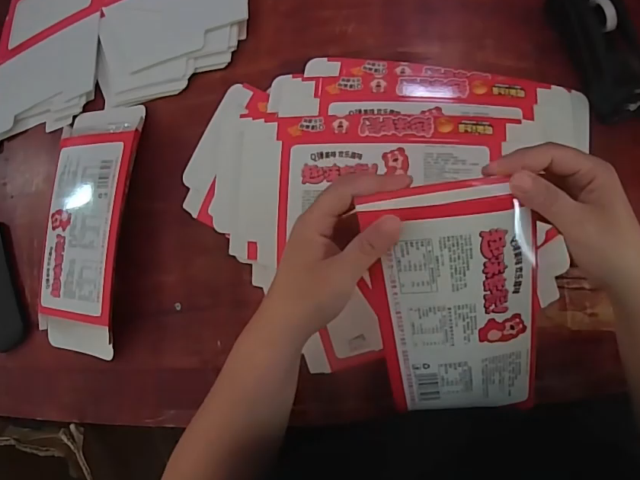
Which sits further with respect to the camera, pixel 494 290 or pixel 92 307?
pixel 92 307

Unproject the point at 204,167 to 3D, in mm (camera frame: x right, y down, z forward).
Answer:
(-119, -74, 467)

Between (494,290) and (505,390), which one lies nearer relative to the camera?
(494,290)

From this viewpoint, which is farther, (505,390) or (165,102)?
(165,102)

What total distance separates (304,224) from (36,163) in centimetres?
44.3

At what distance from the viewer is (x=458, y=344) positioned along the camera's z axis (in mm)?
337

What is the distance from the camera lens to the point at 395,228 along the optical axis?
0.298 meters

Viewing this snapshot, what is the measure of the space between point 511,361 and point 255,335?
0.201 meters

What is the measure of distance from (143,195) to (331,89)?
8.95 inches

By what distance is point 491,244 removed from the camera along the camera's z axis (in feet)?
0.977

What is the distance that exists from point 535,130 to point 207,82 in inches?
13.39

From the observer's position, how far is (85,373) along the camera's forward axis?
46.3 centimetres

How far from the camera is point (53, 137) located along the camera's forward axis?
53.5 cm

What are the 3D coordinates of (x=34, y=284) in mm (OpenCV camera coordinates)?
(-367, 46, 518)

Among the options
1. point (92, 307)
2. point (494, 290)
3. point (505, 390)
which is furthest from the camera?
point (92, 307)

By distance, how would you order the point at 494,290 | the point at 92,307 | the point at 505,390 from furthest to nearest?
1. the point at 92,307
2. the point at 505,390
3. the point at 494,290

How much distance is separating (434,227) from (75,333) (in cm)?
41.6

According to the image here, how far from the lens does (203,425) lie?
0.332 m

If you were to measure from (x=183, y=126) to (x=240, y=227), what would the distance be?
0.135 m

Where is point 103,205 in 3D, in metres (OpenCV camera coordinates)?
(-0.231, -0.040, 0.462)

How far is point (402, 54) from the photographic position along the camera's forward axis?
439 millimetres

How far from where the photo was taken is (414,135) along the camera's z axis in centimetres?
41.5

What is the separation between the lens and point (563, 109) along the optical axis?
394 millimetres
